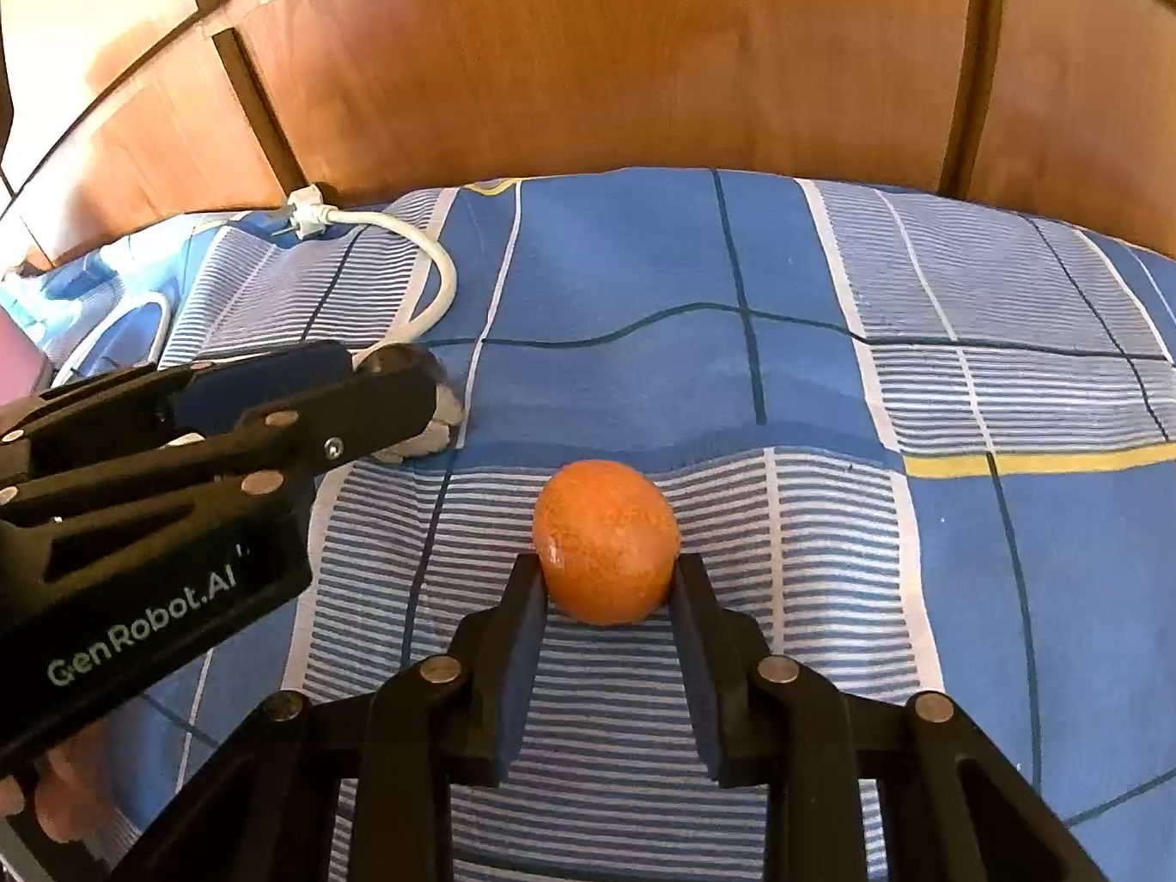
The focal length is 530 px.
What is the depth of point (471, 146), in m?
0.242
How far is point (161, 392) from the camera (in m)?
0.101
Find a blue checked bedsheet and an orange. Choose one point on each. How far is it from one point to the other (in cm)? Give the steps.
Blue checked bedsheet: at (920, 310), depth ≈ 16.3 cm
Orange: at (604, 550), depth ≈ 10.6 cm
Offset in the image plane ≈ 13.2 cm
Depth offset = 16.3 − 10.6 = 5.7 cm
Total distance = √(offset in the image plane² + depth offset²) = √(13.2² + 5.7²) = 14.4 cm
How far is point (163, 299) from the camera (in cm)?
24.9
